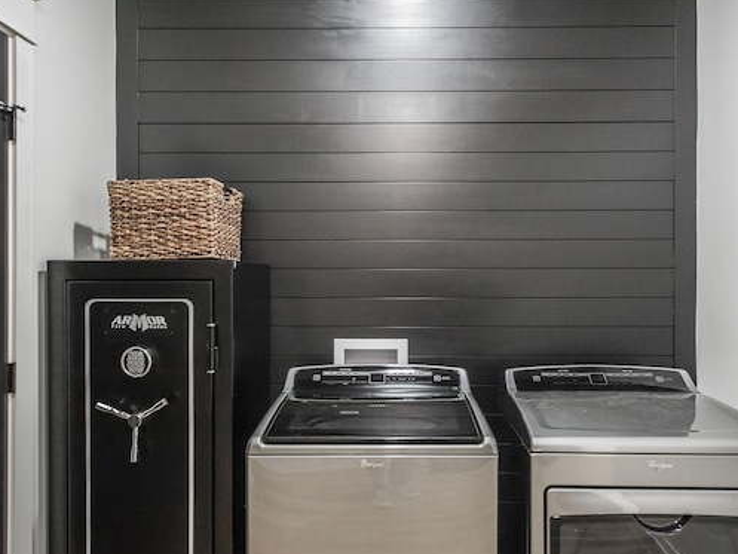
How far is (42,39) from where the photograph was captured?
5.93 ft

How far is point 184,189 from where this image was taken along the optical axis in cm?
185

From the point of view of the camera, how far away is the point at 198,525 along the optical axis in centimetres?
167

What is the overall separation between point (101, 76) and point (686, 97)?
7.43 feet

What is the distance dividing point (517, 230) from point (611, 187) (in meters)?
0.41

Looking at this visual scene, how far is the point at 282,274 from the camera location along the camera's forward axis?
7.50ft

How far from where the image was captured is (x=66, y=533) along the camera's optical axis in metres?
1.69

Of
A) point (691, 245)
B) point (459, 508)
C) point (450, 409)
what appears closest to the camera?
point (459, 508)

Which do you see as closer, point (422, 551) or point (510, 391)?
point (422, 551)

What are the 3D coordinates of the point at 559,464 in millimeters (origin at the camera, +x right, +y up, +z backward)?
(502, -493, -1470)

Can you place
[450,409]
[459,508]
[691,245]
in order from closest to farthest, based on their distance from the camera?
[459,508], [450,409], [691,245]

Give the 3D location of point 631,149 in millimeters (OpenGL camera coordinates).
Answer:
(1046, 508, -2222)

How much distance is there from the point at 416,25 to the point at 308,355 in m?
1.38

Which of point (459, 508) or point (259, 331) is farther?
point (259, 331)

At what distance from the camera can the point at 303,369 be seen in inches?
83.8

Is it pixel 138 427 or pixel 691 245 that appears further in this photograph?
pixel 691 245

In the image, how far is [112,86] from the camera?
230cm

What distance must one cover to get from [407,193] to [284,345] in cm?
78

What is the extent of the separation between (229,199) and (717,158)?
70.5 inches

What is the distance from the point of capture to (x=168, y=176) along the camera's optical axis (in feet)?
7.57

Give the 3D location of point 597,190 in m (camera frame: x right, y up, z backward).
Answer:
(0.91, 0.34, -2.23)

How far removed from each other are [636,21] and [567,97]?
407 millimetres

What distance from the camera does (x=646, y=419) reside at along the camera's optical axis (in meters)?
1.64
